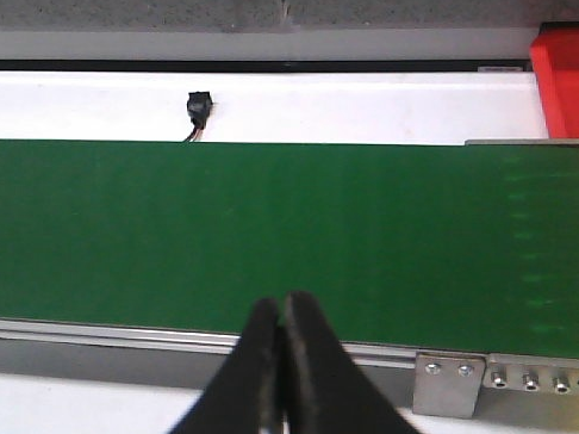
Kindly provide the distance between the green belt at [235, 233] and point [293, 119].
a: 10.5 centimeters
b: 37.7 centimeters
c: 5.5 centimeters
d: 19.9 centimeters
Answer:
d
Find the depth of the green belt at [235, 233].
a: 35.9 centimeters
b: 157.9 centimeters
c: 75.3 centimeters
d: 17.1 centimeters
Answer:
a
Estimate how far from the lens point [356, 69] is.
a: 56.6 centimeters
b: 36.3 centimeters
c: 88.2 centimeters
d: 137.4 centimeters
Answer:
a
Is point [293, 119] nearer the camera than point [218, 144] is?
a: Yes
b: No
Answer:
b
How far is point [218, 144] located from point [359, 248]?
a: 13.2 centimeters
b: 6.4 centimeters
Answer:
a
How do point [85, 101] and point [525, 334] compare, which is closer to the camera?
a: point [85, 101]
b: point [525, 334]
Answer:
b
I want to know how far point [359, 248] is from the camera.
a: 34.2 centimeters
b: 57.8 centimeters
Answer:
a
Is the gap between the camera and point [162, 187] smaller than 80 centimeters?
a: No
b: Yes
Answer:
b
